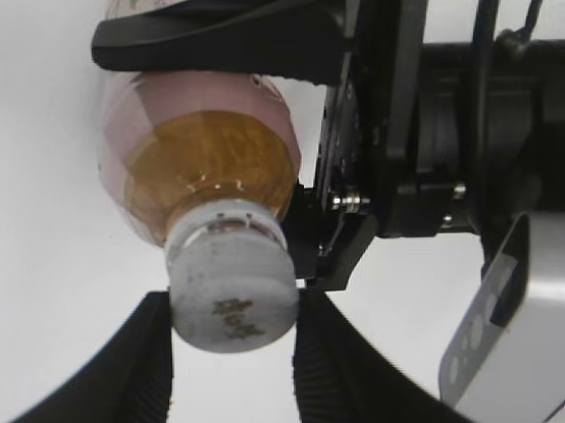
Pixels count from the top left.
Could you tell me the width of the bottle?
4.7 cm.

If I'm looking through this camera, how far away is the bottle?
13.2 cm.

